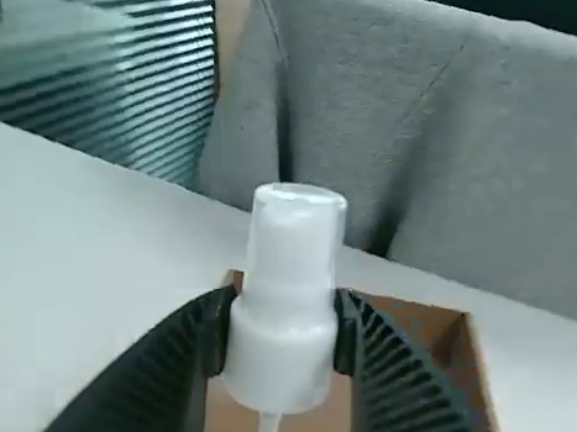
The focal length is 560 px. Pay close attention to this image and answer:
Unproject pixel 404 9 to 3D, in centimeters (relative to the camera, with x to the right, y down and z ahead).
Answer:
(8.0, -14.3, 38.8)

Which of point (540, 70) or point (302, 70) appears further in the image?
point (302, 70)

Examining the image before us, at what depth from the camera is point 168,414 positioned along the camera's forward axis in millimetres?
89

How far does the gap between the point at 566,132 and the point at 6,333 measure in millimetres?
390

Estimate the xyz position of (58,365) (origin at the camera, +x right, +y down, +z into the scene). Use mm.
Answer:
(-144, 94, 352)

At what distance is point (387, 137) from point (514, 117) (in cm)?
9.4

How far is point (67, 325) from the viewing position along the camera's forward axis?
0.385 meters

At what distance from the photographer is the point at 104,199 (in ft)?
1.771

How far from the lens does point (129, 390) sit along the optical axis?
93 millimetres

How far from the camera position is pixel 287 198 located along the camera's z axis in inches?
4.60

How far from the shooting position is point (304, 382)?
0.122 meters

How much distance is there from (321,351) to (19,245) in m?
0.406

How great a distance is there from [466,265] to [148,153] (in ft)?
2.873

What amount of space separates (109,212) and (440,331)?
12.56 inches

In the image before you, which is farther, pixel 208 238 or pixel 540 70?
pixel 208 238

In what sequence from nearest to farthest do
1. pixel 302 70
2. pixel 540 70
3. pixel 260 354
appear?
pixel 260 354
pixel 540 70
pixel 302 70

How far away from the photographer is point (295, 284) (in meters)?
0.118

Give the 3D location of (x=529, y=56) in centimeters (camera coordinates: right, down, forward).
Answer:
(15.4, -10.2, 35.6)

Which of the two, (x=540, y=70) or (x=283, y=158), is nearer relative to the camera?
(x=540, y=70)

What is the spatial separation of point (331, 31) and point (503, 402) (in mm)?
291

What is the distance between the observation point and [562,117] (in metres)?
0.360

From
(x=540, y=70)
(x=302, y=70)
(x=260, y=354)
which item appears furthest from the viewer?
(x=302, y=70)

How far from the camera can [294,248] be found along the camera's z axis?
116mm
